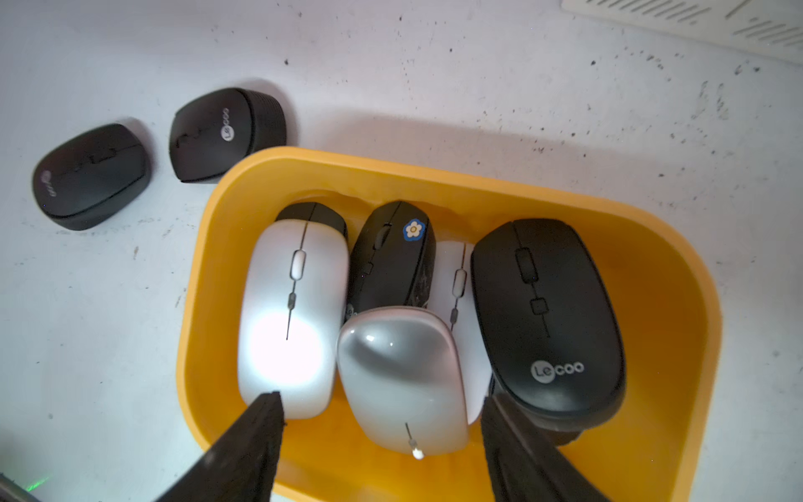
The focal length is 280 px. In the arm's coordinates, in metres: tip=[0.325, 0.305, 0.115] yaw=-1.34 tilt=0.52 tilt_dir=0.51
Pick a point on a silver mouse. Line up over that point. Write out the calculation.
Silver mouse: at (399, 374)
Spot straight below the gripper: (402, 370)
Gap right in the picture: about -0.001 m
Gap up in the picture: about -0.002 m
Picture right, in the arm's axes = (cos(yaw), sin(yaw)) = (cos(-1.34), sin(-1.34)) = (0.229, -0.973)
Picture up, in the arm's axes = (-sin(yaw), cos(yaw)) = (0.973, 0.229)
Move = gap right * picture right + gap up * picture up = -0.001 * (0.229, -0.973) + (-0.002) * (0.973, 0.229) = (-0.002, 0.001) m
Goal = tip + move = (0.325, 0.305) + (-0.002, 0.001) = (0.323, 0.306) m
Length of the move = sqrt((-0.002)^2 + 0.001^2) = 0.002 m
Lined up before moving (within 0.02 m)? 0.002 < 0.02, so yes
